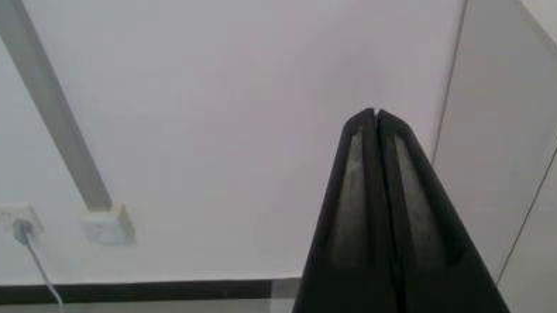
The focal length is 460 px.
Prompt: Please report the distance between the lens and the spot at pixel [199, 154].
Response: About 64.6 centimeters

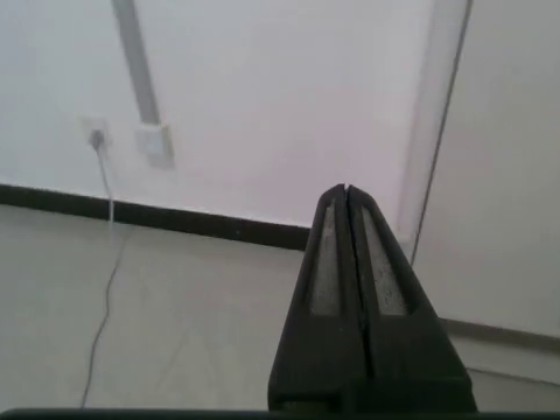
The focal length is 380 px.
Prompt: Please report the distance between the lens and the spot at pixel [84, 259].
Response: About 82.4 centimeters

